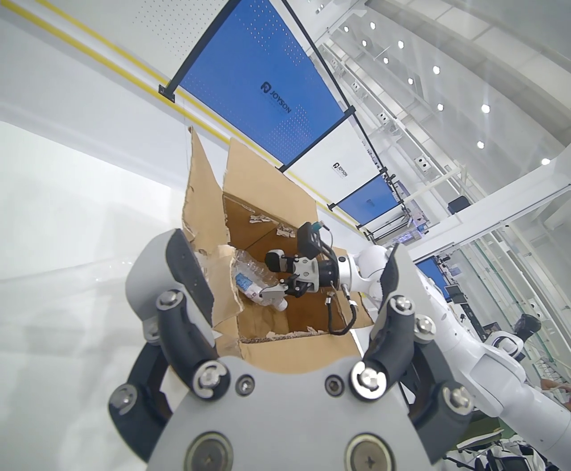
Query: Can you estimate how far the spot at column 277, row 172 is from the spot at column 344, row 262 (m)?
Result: Looks like 0.25 m.
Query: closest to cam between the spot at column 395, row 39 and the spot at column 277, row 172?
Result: the spot at column 277, row 172
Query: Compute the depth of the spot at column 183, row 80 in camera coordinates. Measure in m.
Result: Somewhere near 1.71 m.
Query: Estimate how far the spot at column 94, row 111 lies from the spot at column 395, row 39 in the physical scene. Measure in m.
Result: It comes to 7.74 m.
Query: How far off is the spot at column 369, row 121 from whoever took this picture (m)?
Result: Estimated at 5.93 m.
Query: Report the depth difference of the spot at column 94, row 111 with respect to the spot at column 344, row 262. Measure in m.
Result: Around 0.73 m deeper.
